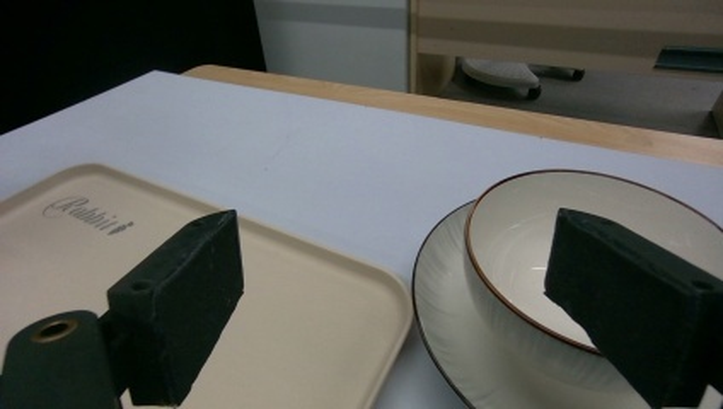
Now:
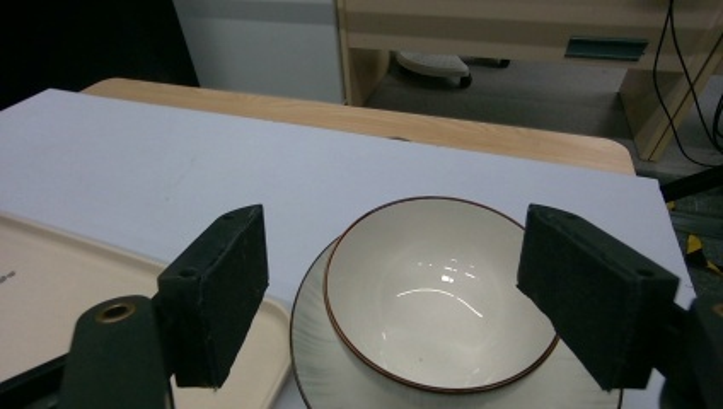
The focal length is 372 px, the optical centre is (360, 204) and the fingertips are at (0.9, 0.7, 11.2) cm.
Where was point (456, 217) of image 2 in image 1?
[599, 192]
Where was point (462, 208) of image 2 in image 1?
[608, 184]
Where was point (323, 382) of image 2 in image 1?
[447, 351]
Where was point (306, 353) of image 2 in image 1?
[429, 321]
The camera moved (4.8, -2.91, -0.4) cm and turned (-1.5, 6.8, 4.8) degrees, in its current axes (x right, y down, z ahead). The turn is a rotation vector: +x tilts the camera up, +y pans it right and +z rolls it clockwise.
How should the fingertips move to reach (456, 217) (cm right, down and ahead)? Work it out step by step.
Same point in image 1: (599, 192)
Lens distortion: small
Without the rotation = (599, 192) rotated by (1.5, -6.8, -4.8) degrees = (539, 166)
Disparity in x = 539 - 456 = 83 px
Pixels from centre = 539 - 360 = 179 px
Depth = (focal length * move right - pixels from centre * move ahead) / disparity = (372 * 4.8 - 179 * (-0.4)) / 83 = (1785.6 - (-71.6)) / 83 = 1857.2 / 83 = 22.4 cm
Right of the camera = (x - centre x) * depth / focal length = (456 - 360) * 22.4 / 372 = 5.8 cm
Down from the camera = (y - centre y) * depth / focal length = (217 - 204) * 22.4 / 372 = 0.8 cm
From the fingertips = (right, down, depth) - fingertips = (5.8, 0.8, 22.4) - (0.9, 0.7, 11.2) = (4.9, 0.1, 11.2) cm
Between the fingers? no
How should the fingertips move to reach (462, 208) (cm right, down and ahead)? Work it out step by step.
Same point in image 1: (608, 184)
Lens distortion: small
Without the rotation = (608, 184) rotated by (1.5, -6.8, -4.8) degrees = (546, 158)
Disparity in x = 546 - 462 = 84 px
Pixels from centre = 546 - 360 = 186 px
Depth = (focal length * move right - pixels from centre * move ahead) / disparity = (372 * 4.8 - 186 * (-0.4)) / 84 = (1785.6 - (-74.4)) / 84 = 1860 / 84 = 22.1 cm
Right of the camera = (x - centre x) * depth / focal length = (462 - 360) * 22.1 / 372 = 6.1 cm
Down from the camera = (y - centre y) * depth / focal length = (208 - 204) * 22.1 / 372 = 0.2 cm
From the fingertips = (right, down, depth) - fingertips = (6.1, 0.2, 22.1) - (0.9, 0.7, 11.2) = (5.2, -0.5, 10.9) cm
Between the fingers? no
